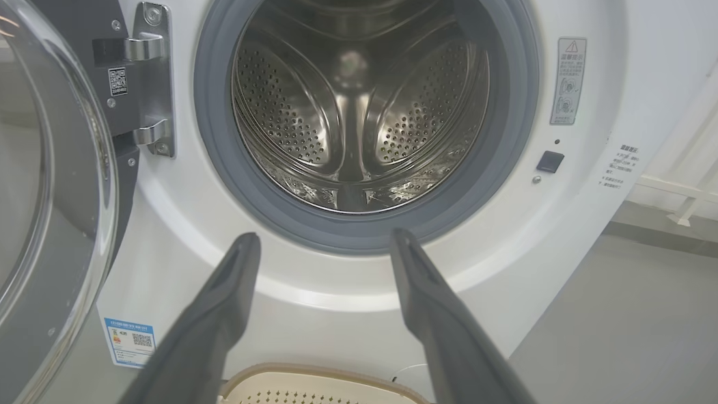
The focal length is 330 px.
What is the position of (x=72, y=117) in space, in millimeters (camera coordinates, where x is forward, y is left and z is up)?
(157, 146, 43)

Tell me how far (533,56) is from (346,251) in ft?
0.92

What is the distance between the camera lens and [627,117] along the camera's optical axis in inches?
13.00

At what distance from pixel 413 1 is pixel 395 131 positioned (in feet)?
0.80

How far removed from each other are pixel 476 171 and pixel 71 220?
365 millimetres

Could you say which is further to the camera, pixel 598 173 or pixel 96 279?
pixel 598 173

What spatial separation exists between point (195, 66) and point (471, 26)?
263 mm

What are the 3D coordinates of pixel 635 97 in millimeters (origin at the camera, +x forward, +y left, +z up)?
(321, -257, 97)

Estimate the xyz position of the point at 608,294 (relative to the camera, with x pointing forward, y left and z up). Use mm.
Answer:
(1016, -731, -273)

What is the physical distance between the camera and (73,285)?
182mm

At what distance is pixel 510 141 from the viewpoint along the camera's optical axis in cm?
35.3

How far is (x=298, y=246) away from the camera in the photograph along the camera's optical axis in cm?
40.8

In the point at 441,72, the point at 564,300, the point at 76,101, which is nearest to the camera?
the point at 76,101

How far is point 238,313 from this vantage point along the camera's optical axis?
8.0 centimetres

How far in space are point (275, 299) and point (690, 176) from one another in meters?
1.71

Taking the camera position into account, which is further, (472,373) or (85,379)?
(85,379)

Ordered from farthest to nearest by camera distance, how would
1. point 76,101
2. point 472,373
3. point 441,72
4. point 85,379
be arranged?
1. point 441,72
2. point 85,379
3. point 76,101
4. point 472,373

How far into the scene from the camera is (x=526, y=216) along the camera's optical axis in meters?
0.40

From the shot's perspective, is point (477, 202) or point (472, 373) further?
point (477, 202)

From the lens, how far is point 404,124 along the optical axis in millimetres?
718

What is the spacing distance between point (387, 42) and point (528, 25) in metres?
0.36

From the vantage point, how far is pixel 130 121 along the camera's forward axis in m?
0.27

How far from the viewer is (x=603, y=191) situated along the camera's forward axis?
1.216ft
